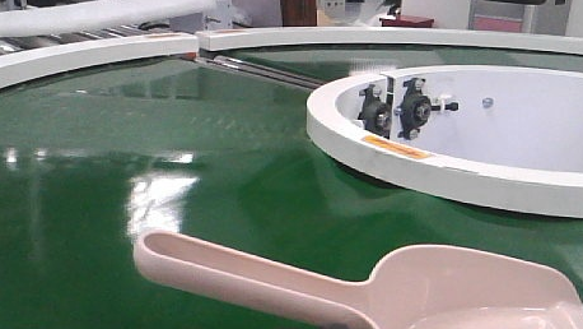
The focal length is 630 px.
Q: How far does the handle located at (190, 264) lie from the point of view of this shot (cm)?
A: approx. 31.2 cm
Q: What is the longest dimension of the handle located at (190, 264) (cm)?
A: approx. 11.8 cm
